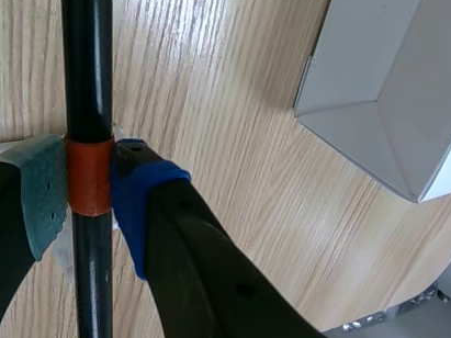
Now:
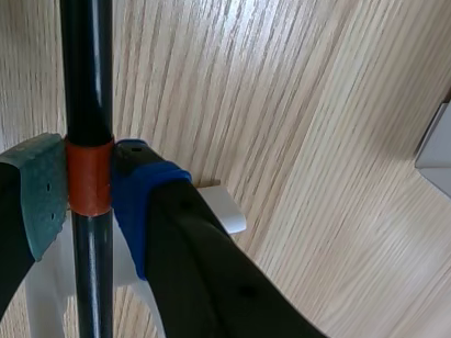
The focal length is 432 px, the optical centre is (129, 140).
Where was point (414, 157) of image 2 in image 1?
[293, 109]
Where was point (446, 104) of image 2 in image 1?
[311, 57]
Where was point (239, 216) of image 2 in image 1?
hidden
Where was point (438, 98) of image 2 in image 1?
[305, 52]
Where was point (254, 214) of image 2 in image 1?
hidden
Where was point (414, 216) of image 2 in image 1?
[304, 169]
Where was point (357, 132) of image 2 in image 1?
[237, 80]
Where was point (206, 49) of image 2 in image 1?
out of view
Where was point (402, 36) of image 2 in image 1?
out of view
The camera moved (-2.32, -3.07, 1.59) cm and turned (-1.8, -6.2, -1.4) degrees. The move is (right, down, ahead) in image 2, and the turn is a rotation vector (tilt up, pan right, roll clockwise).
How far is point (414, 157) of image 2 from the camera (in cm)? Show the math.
Same point in image 1: (293, 109)
Lens distortion: small
Corrected for the turn = (293, 109) rotated by (1.8, 6.2, 1.4) degrees = (350, 98)
Shift in x = 350 - 414 = -64 px
Pixels from centre = 350 - 129 = 221 px
Depth = (focal length * move right - pixels from centre * move ahead) / shift = (432 * (-2.32) - 221 * 1.59) / (-64) = (-1002.24 - 351.39) / (-64) = -1353.63 / (-64) = 21.2 cm
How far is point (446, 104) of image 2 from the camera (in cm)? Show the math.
Same point in image 1: (311, 57)
Lens distortion: too large to triangulate
Depth by eye ~ 18.8 cm
